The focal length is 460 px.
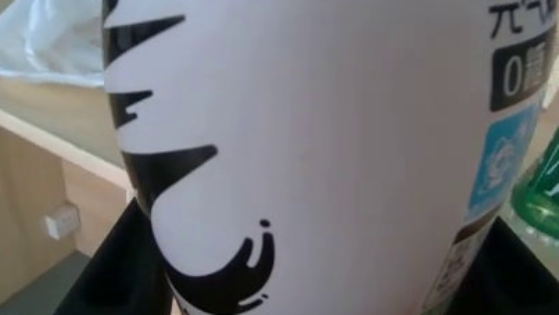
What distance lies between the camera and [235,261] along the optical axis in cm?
7.1

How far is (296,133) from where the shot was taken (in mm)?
60

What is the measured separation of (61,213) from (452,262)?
1.416 metres

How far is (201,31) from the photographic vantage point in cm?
5.9

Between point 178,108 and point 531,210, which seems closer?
point 178,108

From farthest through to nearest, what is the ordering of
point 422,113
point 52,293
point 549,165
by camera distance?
point 52,293 → point 549,165 → point 422,113

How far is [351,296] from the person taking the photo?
7.1 cm

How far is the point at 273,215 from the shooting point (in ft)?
0.215

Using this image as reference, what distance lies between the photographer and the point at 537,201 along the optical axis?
12.84 inches

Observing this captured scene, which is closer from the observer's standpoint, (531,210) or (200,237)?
(200,237)

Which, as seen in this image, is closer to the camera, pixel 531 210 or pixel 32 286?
pixel 531 210

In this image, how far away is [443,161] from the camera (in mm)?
63

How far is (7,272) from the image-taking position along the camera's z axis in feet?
4.090

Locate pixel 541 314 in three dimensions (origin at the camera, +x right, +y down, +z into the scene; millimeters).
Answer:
(45, 27, 78)

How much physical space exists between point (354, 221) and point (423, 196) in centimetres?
1.0

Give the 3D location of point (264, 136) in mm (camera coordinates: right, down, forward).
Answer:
(-2, -3, 61)

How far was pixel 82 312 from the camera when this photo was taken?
0.078 metres

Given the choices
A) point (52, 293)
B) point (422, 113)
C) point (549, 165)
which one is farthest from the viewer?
point (52, 293)

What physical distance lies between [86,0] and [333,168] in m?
0.582

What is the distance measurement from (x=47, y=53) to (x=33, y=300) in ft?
3.596

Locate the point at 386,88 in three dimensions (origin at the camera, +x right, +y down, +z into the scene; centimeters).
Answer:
(1.3, -0.9, 5.8)

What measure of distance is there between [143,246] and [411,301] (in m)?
0.054
